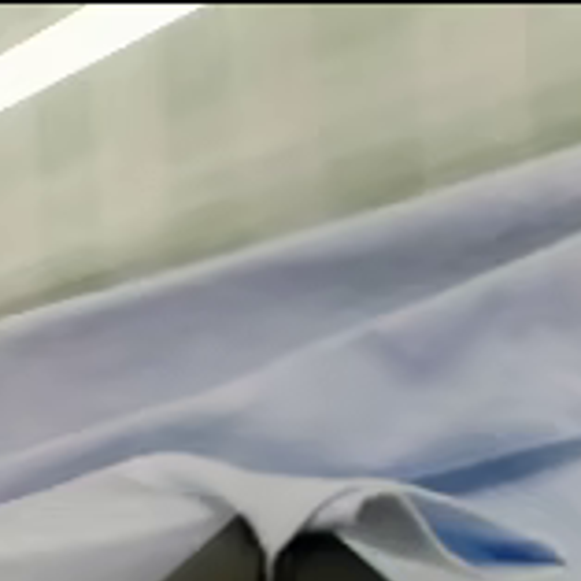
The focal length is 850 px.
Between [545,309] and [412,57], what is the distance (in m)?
0.108

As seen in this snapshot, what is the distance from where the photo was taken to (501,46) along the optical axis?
0.302 metres

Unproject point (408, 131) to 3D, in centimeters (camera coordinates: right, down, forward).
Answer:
(4.3, -5.8, 31.7)

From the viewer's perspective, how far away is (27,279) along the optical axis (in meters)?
0.418

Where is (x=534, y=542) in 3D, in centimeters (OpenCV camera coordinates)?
(7.6, 7.8, 26.2)

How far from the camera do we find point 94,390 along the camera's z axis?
36.5 centimetres

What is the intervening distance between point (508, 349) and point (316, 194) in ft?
0.330

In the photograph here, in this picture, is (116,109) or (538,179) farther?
(116,109)

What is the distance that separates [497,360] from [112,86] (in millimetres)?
224

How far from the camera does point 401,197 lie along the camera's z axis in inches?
12.42

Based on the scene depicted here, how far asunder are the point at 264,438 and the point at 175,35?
7.25 inches

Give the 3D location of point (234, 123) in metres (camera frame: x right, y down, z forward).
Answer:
(-0.023, -0.069, 0.359)

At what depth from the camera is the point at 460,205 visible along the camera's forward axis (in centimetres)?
29.3

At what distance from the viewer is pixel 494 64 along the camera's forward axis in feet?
0.992

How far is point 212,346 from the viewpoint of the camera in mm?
338

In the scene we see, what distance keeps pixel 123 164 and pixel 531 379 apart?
0.210 meters

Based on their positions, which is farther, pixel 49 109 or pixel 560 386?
pixel 49 109

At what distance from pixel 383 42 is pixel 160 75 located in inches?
4.24

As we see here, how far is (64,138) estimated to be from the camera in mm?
412

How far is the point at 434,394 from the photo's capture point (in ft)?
0.945

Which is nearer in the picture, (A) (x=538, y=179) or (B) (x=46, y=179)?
(A) (x=538, y=179)
